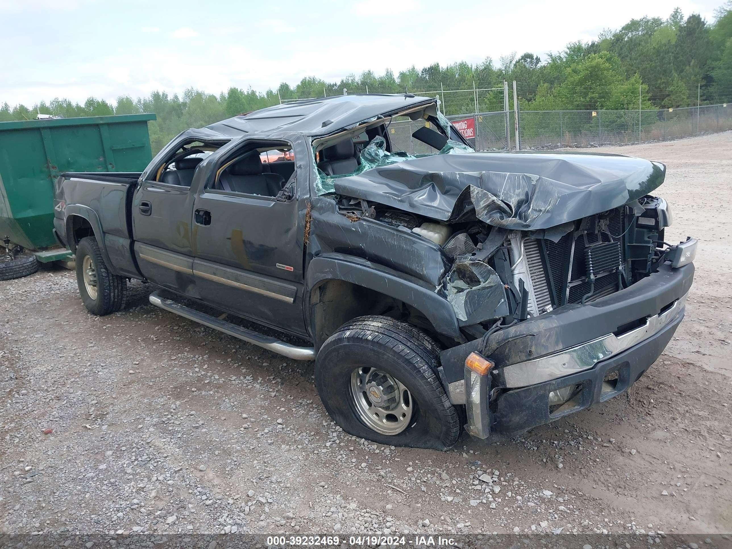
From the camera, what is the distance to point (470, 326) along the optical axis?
294 cm

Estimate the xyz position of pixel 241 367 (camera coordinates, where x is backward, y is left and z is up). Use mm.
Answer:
(-4645, 991, -738)

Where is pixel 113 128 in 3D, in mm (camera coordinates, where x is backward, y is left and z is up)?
(-8500, 3666, 2118)

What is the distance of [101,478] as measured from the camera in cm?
329

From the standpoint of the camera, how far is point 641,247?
3.61 m

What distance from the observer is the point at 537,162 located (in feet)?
11.0

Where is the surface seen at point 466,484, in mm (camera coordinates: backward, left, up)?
(-3062, -527, -1096)

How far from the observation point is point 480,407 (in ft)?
9.07

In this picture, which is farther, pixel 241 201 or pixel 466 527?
pixel 241 201

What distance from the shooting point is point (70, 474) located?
336cm

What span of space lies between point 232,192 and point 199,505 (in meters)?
2.07

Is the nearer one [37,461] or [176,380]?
[37,461]

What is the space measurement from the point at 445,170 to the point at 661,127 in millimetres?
30666

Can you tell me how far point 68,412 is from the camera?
13.4ft

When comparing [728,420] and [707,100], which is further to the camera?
[707,100]

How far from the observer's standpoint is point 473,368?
2725 millimetres

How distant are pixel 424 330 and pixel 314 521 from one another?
1204mm

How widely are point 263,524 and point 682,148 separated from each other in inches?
1021

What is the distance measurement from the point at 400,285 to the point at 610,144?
27.0 metres

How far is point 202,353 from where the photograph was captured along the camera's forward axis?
4.97 meters

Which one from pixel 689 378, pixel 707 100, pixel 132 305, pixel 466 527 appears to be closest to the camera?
pixel 466 527

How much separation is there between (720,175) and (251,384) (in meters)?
13.1

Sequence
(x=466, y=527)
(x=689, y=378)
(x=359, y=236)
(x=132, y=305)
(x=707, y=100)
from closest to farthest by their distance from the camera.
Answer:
(x=466, y=527) → (x=359, y=236) → (x=689, y=378) → (x=132, y=305) → (x=707, y=100)
